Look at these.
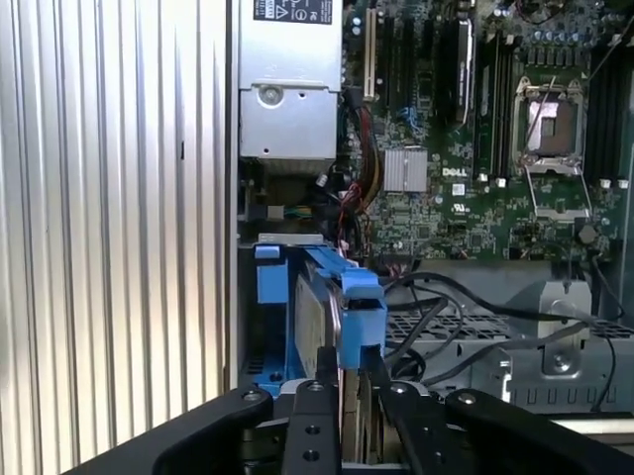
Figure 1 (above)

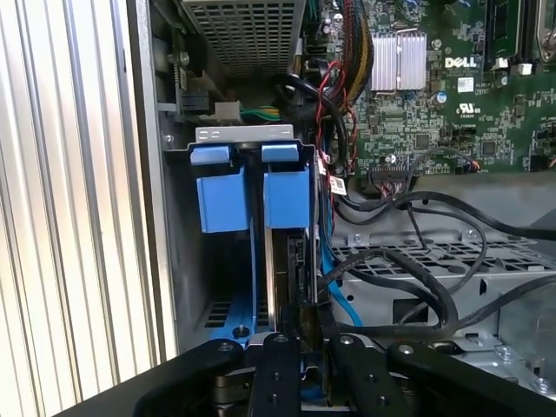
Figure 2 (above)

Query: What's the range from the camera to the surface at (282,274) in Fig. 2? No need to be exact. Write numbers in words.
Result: one hundred seventy-two millimetres
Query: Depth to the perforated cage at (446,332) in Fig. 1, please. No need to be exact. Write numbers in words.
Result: three hundred sixty-seven millimetres
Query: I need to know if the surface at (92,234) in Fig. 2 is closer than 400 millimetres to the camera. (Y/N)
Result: Y
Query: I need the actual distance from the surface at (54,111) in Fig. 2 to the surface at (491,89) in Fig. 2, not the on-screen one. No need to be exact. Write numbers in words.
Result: three hundred seventy-six millimetres
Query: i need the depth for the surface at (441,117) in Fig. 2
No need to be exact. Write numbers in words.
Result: two hundred ninety millimetres
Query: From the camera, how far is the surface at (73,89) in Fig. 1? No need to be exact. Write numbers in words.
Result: three hundred ninety-two millimetres
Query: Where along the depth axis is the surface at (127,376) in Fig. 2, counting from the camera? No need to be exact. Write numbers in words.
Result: three hundred thirty-two millimetres
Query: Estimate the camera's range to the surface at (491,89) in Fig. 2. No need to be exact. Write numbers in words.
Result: two hundred eighty-eight millimetres
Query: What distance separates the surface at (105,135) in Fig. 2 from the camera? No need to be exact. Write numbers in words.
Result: three hundred one millimetres
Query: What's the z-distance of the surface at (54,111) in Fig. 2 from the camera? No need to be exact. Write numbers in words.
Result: two hundred ninety-seven millimetres
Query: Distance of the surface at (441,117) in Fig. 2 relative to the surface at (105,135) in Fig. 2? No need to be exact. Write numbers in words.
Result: two hundred ninety-one millimetres
